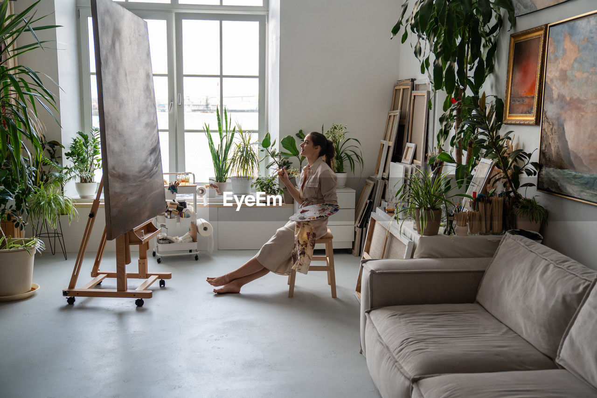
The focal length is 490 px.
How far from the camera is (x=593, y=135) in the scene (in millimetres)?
2350

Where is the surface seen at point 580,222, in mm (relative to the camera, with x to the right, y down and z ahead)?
(1430, 118, 2480)

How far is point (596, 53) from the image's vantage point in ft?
7.56

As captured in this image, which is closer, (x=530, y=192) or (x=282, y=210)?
(x=530, y=192)

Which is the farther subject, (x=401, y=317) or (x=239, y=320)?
(x=239, y=320)

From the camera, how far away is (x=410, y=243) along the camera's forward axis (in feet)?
9.67

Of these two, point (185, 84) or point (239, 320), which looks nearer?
point (239, 320)

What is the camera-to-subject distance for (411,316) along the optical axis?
2.36 m

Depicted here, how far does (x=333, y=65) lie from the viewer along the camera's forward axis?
16.7 feet

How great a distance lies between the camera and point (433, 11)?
288 cm

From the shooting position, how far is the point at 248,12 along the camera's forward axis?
543 cm

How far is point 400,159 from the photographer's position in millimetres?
4805

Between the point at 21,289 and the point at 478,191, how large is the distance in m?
3.30

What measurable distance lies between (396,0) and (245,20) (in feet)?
5.40

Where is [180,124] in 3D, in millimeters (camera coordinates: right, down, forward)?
(-1317, -829, 5477)

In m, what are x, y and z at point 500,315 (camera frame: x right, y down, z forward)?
(0.95, 0.55, 2.31)

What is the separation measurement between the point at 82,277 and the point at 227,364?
2.07 m

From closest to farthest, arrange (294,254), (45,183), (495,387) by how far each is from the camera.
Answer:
1. (495,387)
2. (294,254)
3. (45,183)

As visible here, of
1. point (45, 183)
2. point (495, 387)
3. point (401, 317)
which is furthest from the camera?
point (45, 183)

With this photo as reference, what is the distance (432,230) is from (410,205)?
0.63 feet

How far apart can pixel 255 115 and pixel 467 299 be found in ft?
11.9

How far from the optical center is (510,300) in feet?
7.43

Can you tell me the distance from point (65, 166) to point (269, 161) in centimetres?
214
